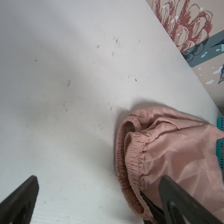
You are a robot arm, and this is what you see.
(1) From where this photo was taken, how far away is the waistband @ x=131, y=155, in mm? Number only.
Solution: 233
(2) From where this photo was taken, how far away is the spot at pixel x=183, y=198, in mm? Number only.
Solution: 74
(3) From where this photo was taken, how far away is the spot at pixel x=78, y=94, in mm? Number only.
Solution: 220
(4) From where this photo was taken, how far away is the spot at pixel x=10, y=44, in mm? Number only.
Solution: 162
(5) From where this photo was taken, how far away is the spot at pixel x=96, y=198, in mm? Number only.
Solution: 222
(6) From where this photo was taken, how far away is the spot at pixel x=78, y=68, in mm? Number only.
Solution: 226
